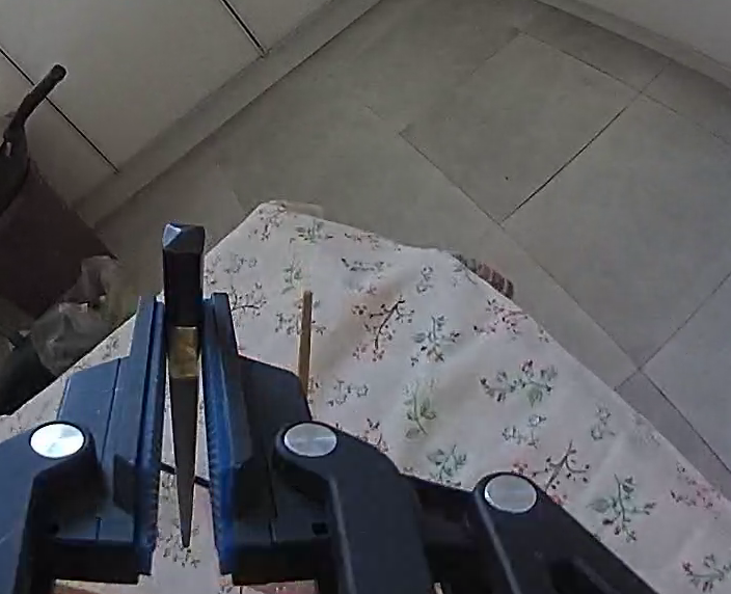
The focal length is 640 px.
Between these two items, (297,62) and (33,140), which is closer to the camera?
(33,140)

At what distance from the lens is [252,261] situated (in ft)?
2.075

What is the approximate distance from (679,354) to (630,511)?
0.358m

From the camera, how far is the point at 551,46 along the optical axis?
1.007m

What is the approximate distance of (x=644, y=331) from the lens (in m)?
0.692

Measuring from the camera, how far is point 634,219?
771 millimetres

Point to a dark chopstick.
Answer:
(178, 375)

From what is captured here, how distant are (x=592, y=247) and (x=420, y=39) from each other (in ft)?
2.065

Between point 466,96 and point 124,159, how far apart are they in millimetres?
737

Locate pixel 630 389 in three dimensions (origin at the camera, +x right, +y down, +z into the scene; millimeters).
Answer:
(298, 113, 666)

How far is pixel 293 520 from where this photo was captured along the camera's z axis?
0.241ft

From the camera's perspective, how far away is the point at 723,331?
2.098ft

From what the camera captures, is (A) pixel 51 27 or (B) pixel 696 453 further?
(A) pixel 51 27

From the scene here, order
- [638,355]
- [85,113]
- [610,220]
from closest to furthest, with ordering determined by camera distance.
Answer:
[638,355] < [610,220] < [85,113]

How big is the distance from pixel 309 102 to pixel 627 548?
3.612 feet

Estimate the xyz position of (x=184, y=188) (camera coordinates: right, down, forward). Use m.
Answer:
(-0.381, -0.228, 1.298)

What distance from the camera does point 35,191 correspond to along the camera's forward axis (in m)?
1.014

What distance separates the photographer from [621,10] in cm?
81.2
